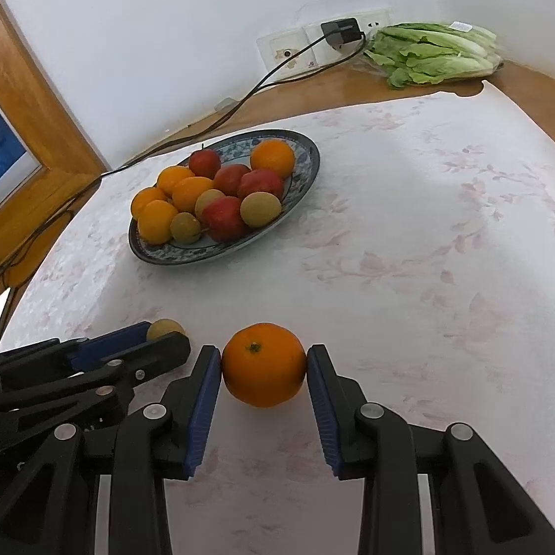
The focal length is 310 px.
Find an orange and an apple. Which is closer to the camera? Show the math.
Orange: at (263, 361), depth ≈ 11.0 cm
Apple: at (260, 180), depth ≈ 19.9 cm
Compare the depths: 11.0 < 19.9
Closer: orange
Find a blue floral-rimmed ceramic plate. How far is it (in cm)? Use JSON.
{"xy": [235, 149], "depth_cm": 29.5}
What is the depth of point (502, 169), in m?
0.163
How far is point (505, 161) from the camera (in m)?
0.166
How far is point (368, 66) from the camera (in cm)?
33.0
